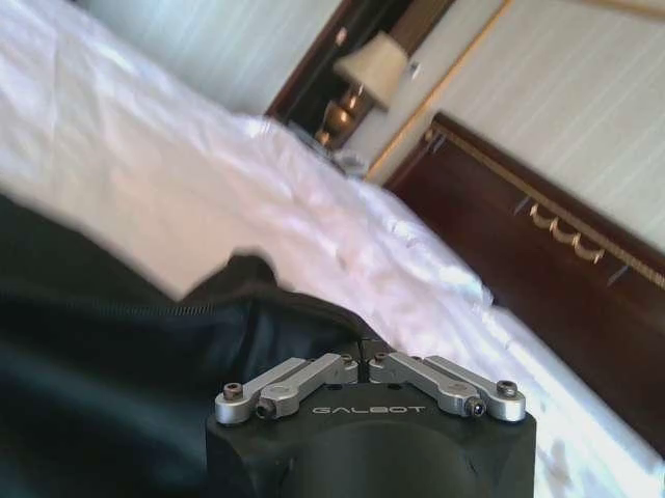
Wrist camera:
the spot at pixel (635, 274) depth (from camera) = 146.4 cm
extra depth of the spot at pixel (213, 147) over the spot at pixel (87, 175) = 50.2 cm
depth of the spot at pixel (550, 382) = 112.8 cm
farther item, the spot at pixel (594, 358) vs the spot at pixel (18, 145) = the spot at pixel (594, 358)
